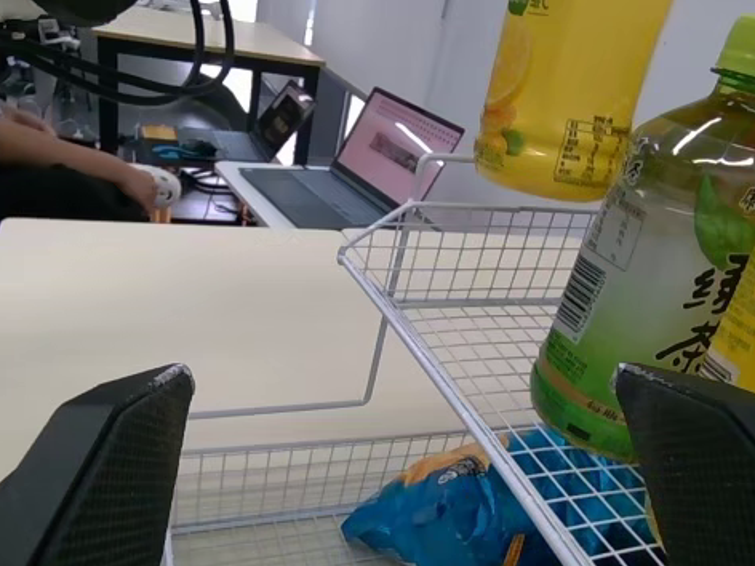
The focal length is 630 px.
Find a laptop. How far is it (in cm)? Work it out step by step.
Location: (368, 179)
Opposite edges: (282, 211), (438, 117)
Size in pixels = √((438 - 282)² + (211 - 117)²) = 182 px
True size ≈ 36.1 cm
Distance from the camera = focal length · true size / size in pixels = 630 · 36.1 / 182 = 125.0 cm
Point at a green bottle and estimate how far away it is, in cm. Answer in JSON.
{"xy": [679, 226], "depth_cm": 19.4}
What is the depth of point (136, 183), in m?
1.271
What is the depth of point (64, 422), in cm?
7.3
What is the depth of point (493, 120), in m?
0.244
